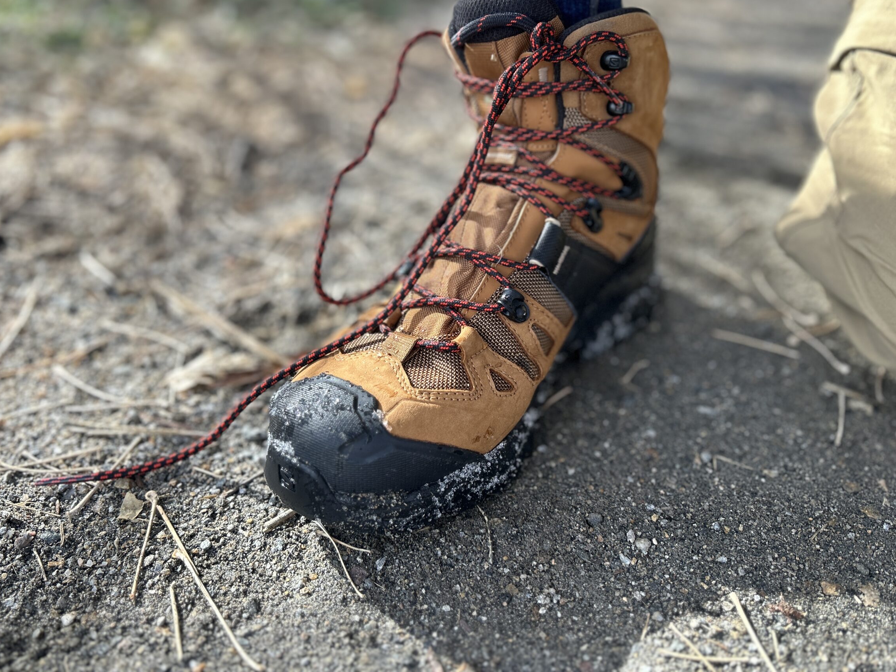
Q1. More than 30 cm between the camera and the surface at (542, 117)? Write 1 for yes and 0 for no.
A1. 1

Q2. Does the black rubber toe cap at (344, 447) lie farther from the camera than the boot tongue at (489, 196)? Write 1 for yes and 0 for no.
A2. 0

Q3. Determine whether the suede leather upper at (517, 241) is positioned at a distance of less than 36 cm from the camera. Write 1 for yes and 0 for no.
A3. 0

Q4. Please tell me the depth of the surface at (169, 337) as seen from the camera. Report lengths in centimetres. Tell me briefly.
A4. The depth at the surface at (169, 337) is 63.4 cm.

